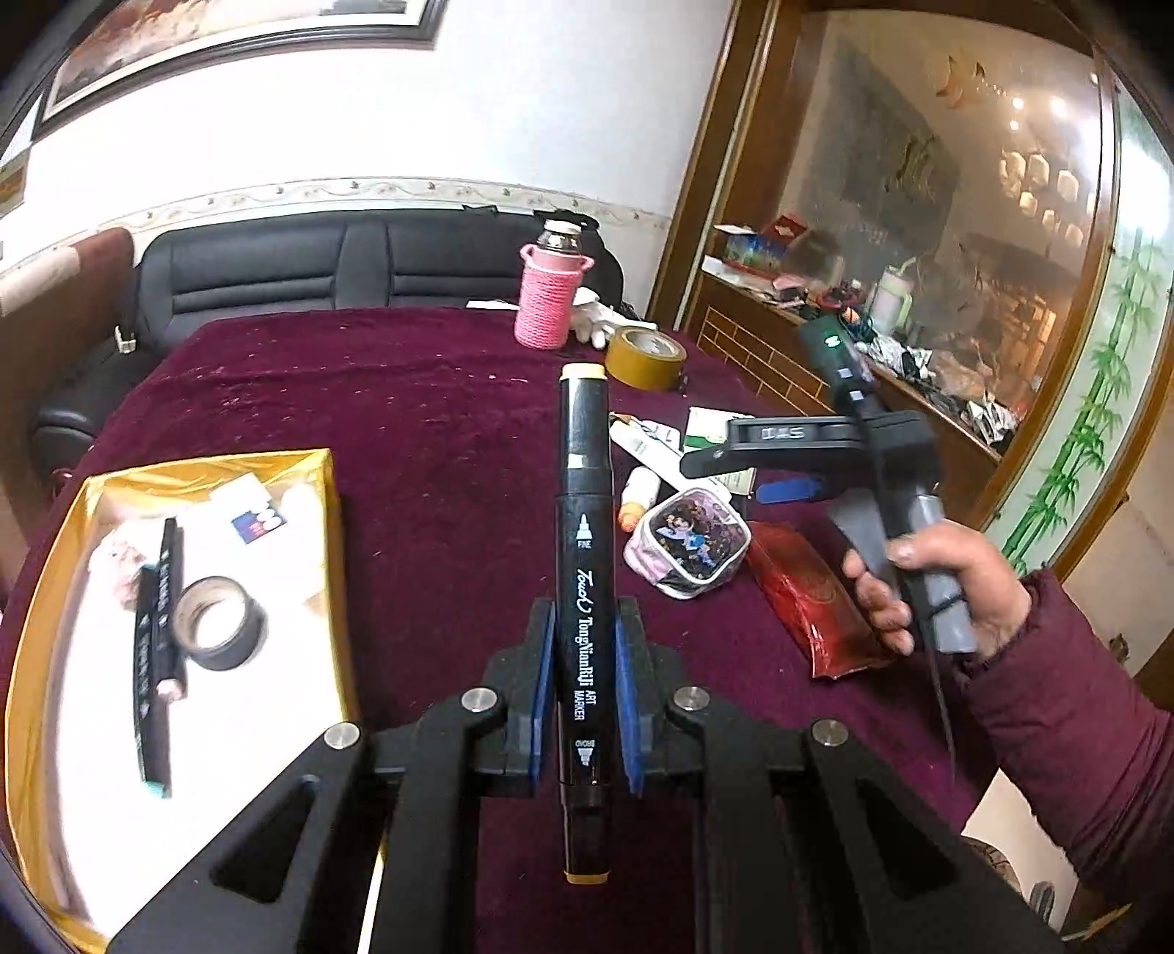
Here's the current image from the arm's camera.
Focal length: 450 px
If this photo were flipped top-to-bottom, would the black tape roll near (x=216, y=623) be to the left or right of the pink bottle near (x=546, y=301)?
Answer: left
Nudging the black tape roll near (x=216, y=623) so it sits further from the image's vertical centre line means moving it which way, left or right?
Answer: left
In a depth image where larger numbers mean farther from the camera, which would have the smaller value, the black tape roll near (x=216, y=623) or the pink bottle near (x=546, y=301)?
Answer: the black tape roll
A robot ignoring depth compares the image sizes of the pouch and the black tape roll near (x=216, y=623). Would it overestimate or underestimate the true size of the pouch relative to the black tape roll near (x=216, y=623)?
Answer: underestimate
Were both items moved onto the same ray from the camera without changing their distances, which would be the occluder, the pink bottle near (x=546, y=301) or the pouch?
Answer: the pouch
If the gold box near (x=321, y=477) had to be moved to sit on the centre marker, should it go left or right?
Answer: right
